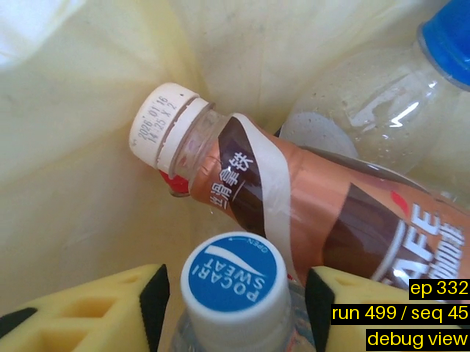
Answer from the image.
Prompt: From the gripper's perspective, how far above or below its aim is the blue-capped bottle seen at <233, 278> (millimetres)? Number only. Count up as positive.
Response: 13

